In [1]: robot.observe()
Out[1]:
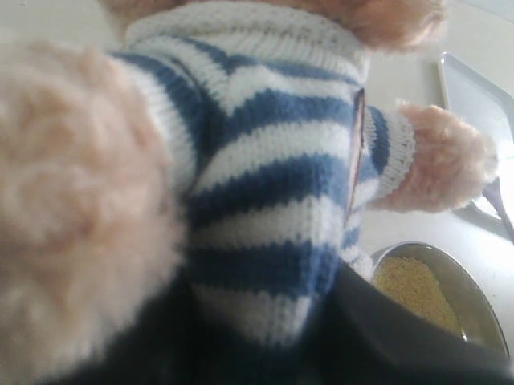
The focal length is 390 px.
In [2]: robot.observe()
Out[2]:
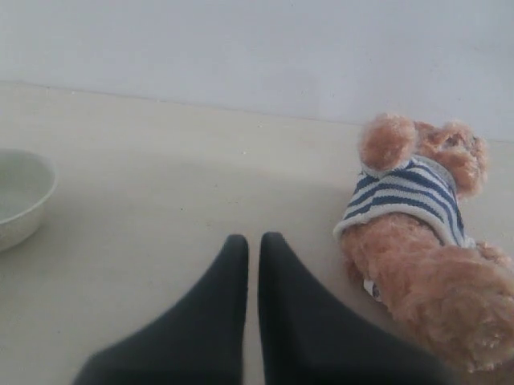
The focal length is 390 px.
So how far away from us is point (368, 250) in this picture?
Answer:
0.298 metres
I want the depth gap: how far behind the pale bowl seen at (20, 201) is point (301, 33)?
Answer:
0.221 metres
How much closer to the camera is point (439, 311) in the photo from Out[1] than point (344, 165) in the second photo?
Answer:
0.269 metres
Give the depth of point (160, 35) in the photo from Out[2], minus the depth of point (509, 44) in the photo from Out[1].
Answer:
-0.150 metres
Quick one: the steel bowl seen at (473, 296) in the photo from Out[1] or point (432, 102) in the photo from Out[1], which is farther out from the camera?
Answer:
point (432, 102) in the photo from Out[1]
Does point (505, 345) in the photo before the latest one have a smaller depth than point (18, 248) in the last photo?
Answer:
yes
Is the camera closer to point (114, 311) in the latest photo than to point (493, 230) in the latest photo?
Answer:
yes
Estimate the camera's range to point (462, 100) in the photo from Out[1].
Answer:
0.561 metres
